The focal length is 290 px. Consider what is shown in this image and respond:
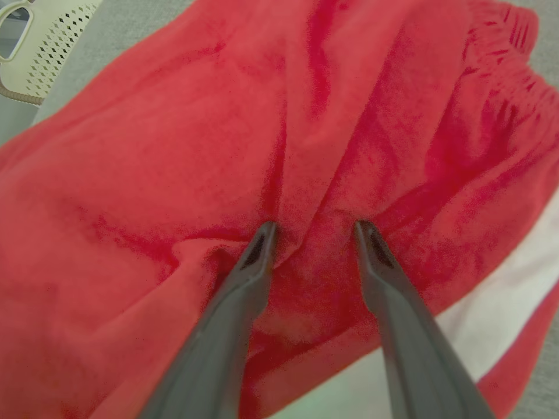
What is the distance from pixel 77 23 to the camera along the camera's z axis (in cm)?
46.0

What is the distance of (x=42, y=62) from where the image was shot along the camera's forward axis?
1.626 feet

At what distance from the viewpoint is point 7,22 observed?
455 mm

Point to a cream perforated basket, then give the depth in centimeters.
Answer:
[50,46], 48.7 centimeters

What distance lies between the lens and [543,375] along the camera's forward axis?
0.082m

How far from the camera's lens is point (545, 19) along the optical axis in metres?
0.124
